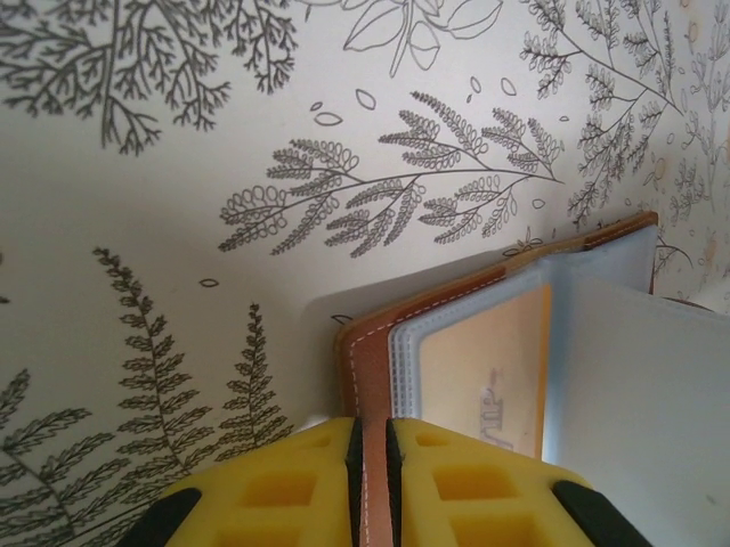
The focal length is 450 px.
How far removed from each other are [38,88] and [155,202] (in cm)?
2.1

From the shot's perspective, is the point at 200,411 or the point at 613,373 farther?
the point at 613,373

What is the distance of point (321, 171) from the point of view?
9.0 centimetres

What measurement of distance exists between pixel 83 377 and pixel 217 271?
0.027 metres

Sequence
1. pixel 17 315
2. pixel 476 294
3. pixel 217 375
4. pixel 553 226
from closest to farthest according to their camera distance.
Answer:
1. pixel 17 315
2. pixel 217 375
3. pixel 476 294
4. pixel 553 226

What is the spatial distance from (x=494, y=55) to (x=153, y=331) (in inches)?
4.05

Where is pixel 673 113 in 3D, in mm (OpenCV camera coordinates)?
(126, -67, 182)

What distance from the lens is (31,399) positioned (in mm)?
68

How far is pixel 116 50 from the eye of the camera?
6.6 centimetres

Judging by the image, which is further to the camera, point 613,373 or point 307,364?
point 613,373

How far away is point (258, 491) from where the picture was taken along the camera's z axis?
0.070m

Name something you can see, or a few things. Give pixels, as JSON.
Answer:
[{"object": "light-blue credit card", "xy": [639, 423]}]

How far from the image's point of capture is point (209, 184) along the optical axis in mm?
78

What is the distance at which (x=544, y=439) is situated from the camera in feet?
0.519

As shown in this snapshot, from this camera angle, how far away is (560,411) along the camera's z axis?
5.96 inches

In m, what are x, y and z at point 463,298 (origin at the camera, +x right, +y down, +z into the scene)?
(0.024, 0.006, 0.113)

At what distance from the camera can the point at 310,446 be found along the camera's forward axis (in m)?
0.078

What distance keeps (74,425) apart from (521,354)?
0.116 metres
